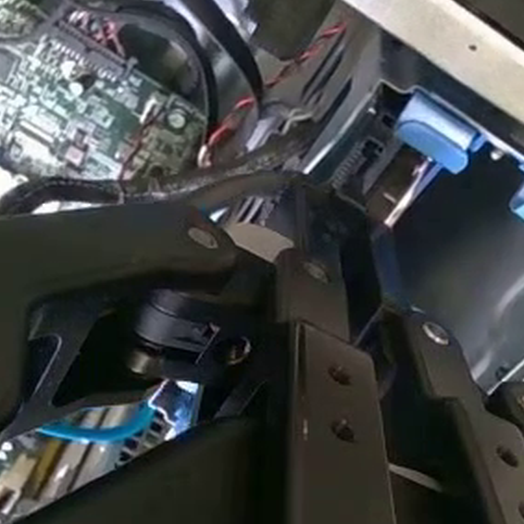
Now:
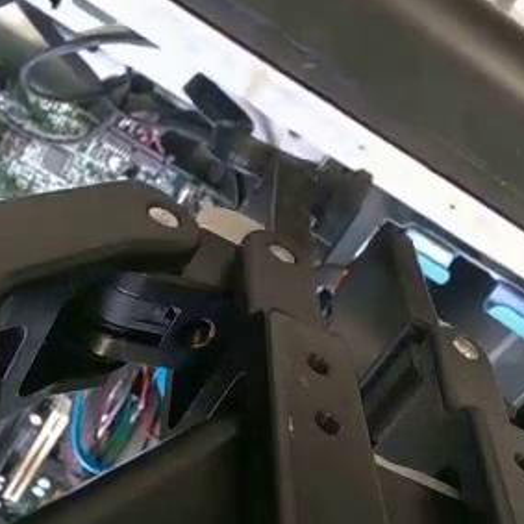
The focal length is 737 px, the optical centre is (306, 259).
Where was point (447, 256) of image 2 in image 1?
[465, 137]
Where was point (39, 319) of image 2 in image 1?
on the gripper
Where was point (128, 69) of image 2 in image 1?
out of view
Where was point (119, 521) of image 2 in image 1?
on the gripper
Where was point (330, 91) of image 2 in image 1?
out of view
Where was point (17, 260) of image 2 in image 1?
on the gripper
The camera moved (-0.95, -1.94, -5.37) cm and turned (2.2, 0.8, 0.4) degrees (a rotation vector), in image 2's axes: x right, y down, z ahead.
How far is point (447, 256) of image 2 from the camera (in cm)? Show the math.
In image 1: (465, 137)
Lens distortion: small
Without the rotation = (465, 137) rotated by (-2.2, -0.8, -0.4) degrees = (453, 165)
Disparity in y = 165 - 256 = -91 px
Pixels from centre = 165 - 259 = -94 px
Depth = (focal length × move down - pixels from centre × move ahead) / disparity = (737 × (-1.94) - (-94) × (-5.37)) / (-91) = (-1429.78 - 504.78) / (-91) = -1934.56 / (-91) = 21.3 cm
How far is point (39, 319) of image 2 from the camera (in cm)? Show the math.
In image 1: it moves with the camera, so can't triangulate
Depth ≈ 9.4 cm
